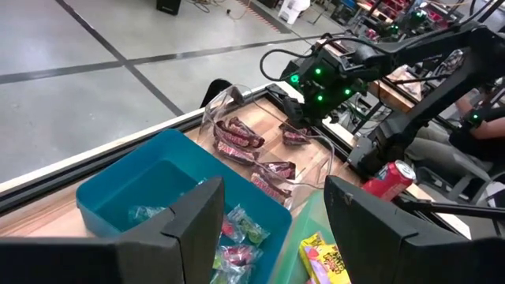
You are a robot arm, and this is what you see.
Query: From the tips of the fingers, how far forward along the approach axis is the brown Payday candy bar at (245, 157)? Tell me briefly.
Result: Still 39.5 cm.
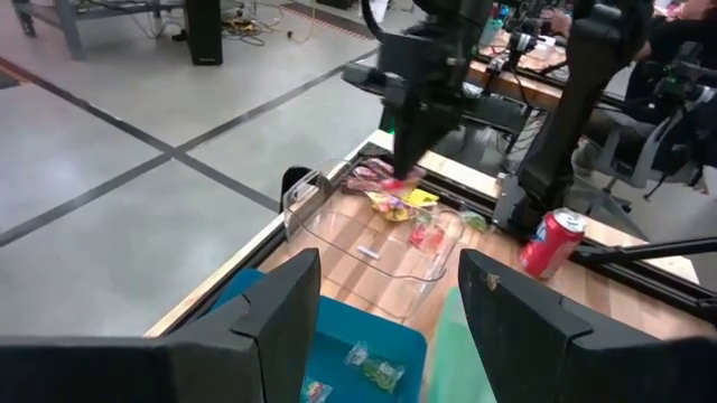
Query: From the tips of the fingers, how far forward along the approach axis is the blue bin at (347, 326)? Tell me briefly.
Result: Still 29.8 cm.
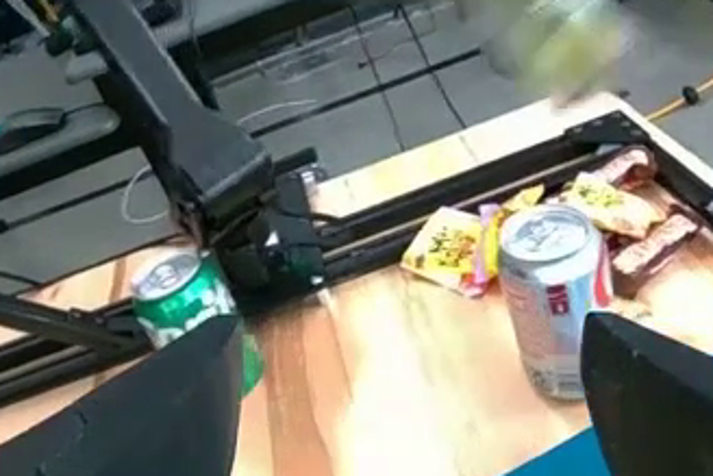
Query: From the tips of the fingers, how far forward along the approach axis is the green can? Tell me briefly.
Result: Still 35.6 cm.
